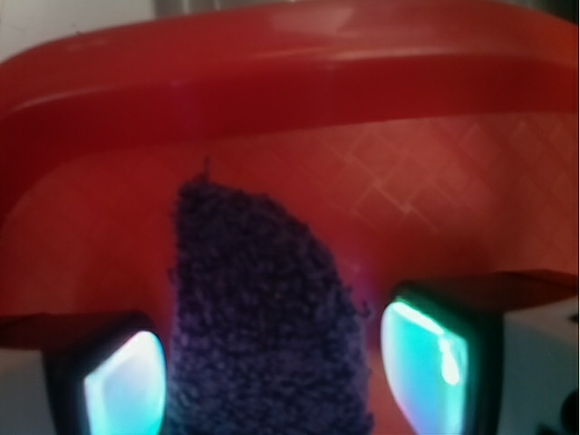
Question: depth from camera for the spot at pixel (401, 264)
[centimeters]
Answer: 6.6 centimeters.

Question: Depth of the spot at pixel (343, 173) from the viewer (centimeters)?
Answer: 6.3 centimeters.

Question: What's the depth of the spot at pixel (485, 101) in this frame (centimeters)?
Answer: 6.1 centimeters.

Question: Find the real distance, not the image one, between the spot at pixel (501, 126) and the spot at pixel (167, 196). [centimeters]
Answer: 7.5 centimeters.

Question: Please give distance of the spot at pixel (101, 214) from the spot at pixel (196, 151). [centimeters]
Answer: 2.4 centimeters.

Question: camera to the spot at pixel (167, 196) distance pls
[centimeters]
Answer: 6.2 centimeters.

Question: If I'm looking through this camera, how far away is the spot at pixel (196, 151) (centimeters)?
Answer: 6.1 centimeters.

